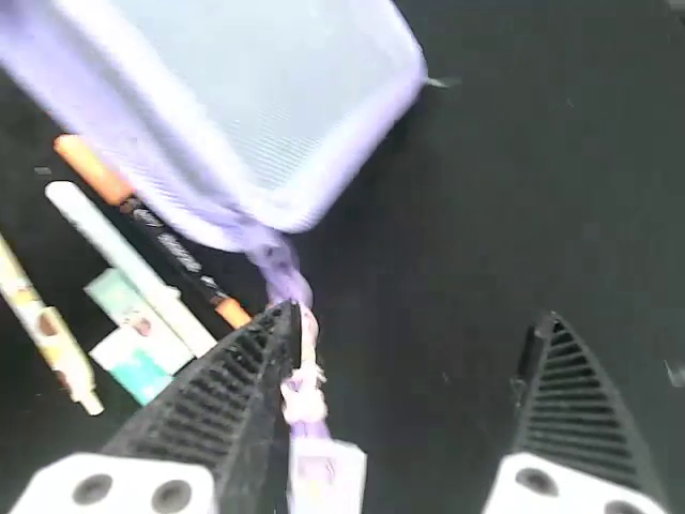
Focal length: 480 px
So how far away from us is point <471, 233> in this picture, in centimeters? 30.3 cm
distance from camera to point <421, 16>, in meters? 0.301 m
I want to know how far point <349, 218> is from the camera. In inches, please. 11.3 in
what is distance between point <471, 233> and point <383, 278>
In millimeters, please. 64 mm
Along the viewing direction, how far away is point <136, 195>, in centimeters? 26.0 cm
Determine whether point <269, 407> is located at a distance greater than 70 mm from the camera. Yep
